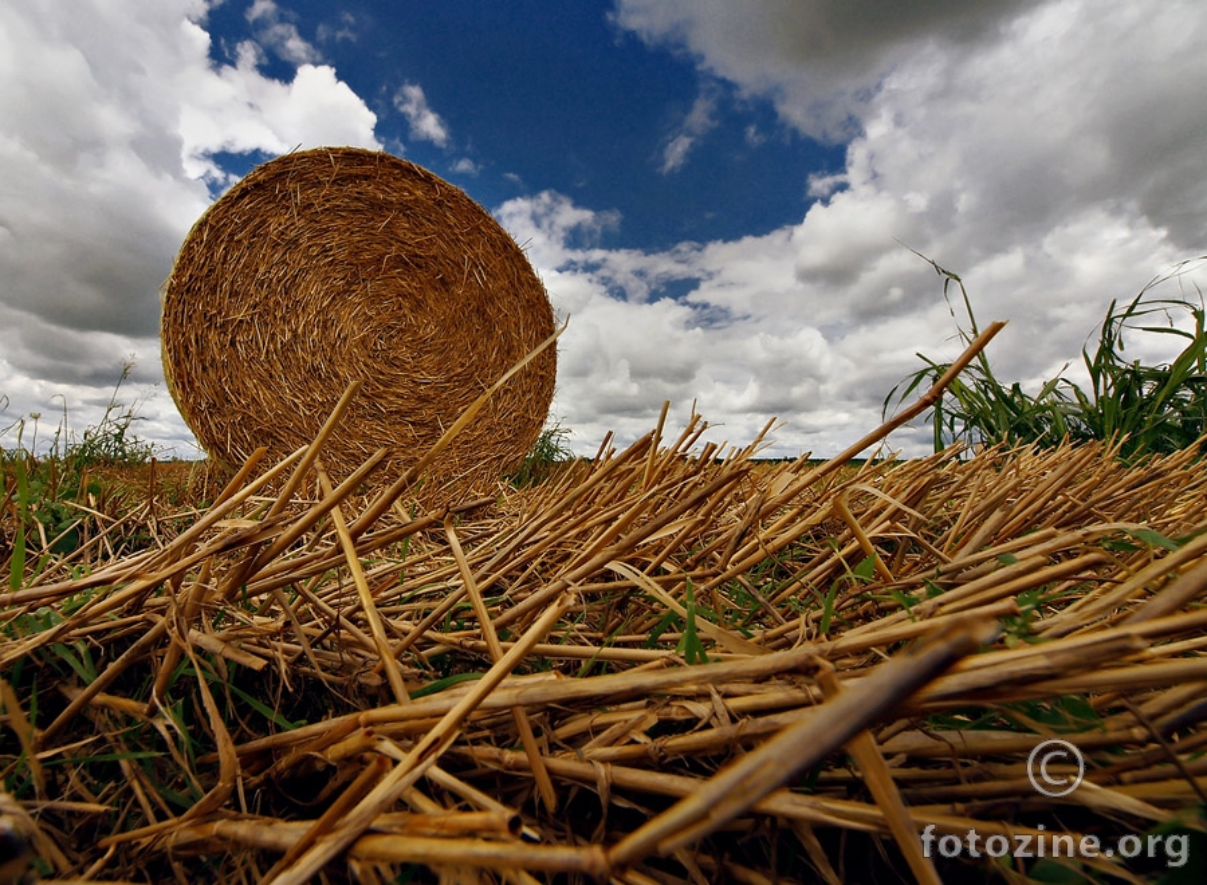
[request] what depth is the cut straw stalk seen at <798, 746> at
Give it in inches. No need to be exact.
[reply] Depth: 9 inches.
